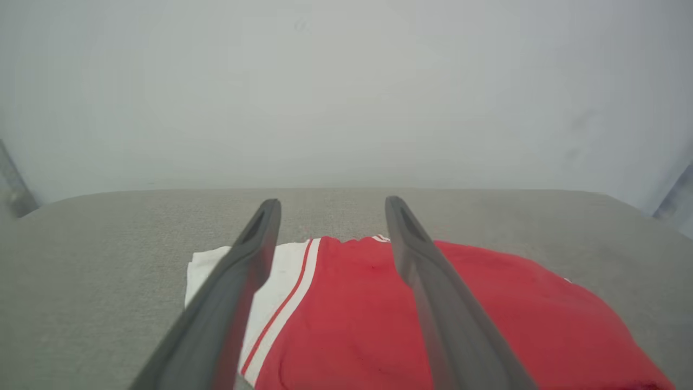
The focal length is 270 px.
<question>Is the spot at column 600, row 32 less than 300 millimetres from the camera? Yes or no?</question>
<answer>No.</answer>
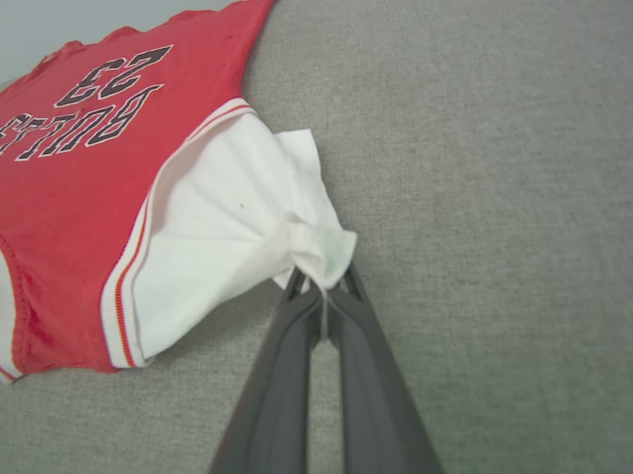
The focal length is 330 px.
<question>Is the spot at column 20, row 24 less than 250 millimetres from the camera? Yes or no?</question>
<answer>No.</answer>
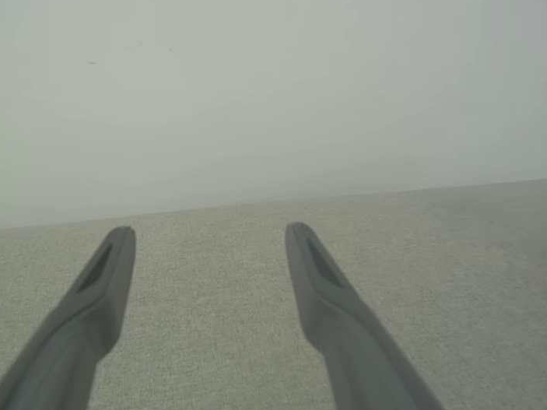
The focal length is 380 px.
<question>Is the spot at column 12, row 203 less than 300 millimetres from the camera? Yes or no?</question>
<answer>No.</answer>
